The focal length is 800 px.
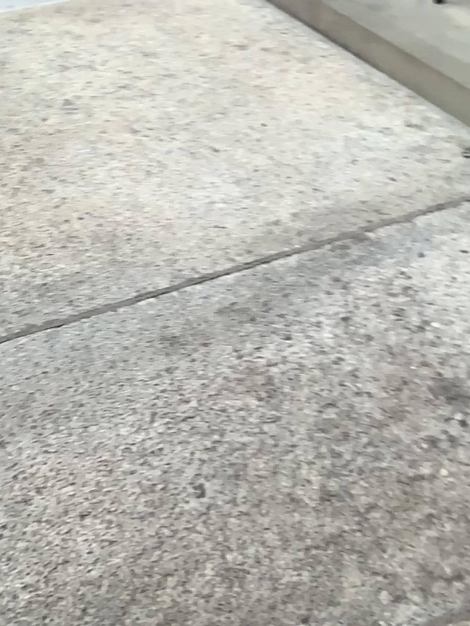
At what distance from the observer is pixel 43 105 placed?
315 cm

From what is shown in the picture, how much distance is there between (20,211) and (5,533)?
1.23m

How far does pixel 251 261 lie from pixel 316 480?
0.81 metres

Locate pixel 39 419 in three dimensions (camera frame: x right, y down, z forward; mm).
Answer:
(-452, 249, 1842)

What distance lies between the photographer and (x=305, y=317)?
2144mm

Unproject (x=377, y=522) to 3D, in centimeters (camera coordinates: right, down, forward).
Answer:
(29, 43, 165)

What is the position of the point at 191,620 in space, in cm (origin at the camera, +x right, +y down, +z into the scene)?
(-8, 57, 146)

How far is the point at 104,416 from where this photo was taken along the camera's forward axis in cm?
186

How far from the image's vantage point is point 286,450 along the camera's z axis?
5.88 ft

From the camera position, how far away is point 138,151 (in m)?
2.85

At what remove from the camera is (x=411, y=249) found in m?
2.39

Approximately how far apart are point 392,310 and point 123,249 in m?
0.80

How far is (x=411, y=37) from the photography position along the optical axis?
3.27 meters

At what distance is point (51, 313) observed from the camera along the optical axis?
2143 mm

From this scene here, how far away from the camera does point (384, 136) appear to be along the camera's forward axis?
2.92 metres

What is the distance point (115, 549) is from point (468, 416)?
0.86m
